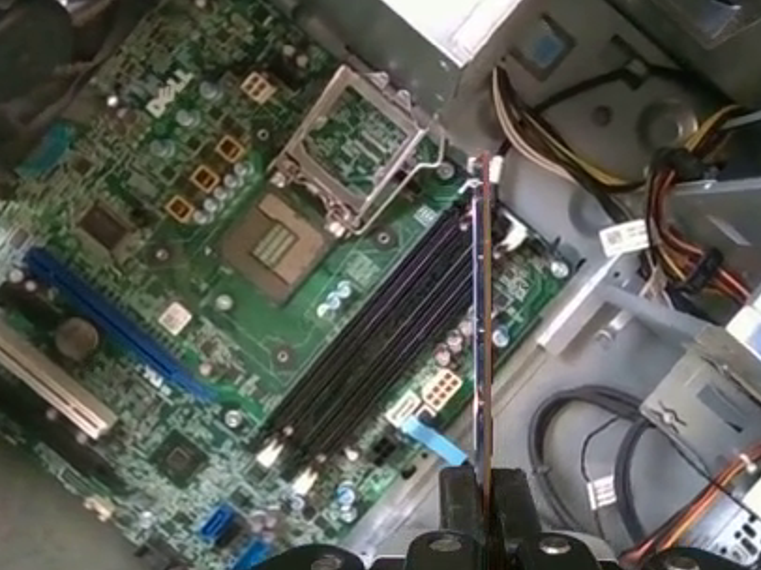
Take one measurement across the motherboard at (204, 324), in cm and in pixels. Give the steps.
True size ≈ 24.7 cm
Edge pixels: (62, 481), (406, 102)
Apparent size = sqrt((406 - 62)^2 + (481 - 102)^2) = 512 px
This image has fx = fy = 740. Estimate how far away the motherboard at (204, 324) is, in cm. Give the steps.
Depth = focal length * true size / apparent size = 740 * 24.7 / 512 = 35.7 cm
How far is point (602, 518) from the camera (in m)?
0.37
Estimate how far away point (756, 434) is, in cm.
32.0
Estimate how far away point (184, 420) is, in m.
0.36
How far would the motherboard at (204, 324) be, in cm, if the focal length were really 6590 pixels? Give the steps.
Depth = focal length * true size / apparent size = 6590 * 24.7 / 512 = 317.9 cm
